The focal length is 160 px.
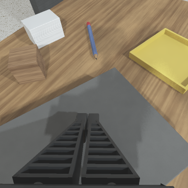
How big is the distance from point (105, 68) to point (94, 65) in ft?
0.075

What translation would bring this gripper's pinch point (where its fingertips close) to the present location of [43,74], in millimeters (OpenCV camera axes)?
(-79, -58, 116)

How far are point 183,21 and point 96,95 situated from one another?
297mm

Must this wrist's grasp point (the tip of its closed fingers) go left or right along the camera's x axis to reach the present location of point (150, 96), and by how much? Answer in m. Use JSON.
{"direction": "right", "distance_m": 0.094}

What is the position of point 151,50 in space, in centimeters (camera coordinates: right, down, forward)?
(10.9, -8.4, 30.0)

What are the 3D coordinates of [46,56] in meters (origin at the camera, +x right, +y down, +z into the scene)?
(-0.093, -0.075, 0.319)

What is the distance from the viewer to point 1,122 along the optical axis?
0.244 m

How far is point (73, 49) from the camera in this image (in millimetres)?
325

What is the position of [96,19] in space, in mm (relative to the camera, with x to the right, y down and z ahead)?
(7, -177, 379)

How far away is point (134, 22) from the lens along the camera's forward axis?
0.360 meters

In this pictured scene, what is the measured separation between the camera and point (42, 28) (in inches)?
12.19

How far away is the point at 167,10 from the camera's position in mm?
379

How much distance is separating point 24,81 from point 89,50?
0.436ft

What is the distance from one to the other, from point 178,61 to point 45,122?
0.244 m

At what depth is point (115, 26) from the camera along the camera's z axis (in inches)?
14.08

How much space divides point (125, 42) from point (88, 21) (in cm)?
11.2

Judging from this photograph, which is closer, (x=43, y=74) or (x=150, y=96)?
(x=150, y=96)

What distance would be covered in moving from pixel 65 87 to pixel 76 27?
0.171 metres

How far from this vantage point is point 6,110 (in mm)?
255

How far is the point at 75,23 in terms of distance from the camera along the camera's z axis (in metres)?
0.375

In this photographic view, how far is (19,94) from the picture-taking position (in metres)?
0.270
